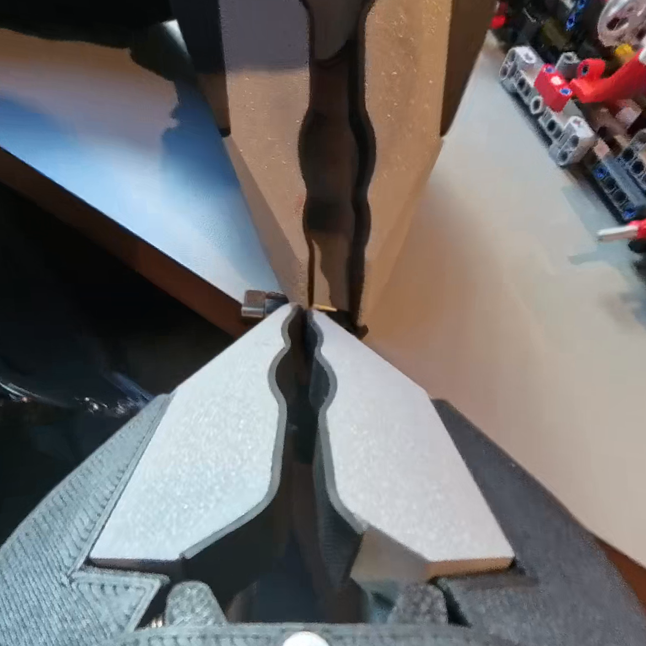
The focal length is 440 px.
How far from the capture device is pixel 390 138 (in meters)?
0.128

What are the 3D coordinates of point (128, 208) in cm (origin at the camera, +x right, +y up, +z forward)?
(-7.4, 4.2, 16.8)

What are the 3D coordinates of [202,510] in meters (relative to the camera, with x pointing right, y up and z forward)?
(-0.019, -0.030, 0.068)

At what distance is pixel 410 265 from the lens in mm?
173

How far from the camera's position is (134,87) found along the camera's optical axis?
0.673 ft

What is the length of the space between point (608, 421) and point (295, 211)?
121 mm

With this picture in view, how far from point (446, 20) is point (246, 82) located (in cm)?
5.5

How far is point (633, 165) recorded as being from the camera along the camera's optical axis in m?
0.197

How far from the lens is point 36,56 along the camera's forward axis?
0.683ft

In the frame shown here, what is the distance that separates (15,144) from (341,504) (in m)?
0.193

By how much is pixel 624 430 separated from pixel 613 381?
0.018 meters

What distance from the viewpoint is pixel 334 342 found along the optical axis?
115 mm

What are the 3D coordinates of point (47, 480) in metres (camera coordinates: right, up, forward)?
(-0.092, -0.053, 0.140)

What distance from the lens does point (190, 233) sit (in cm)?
16.6

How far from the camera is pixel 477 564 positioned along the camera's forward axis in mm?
63

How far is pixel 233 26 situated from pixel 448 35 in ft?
0.185

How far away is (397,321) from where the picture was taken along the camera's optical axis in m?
0.159
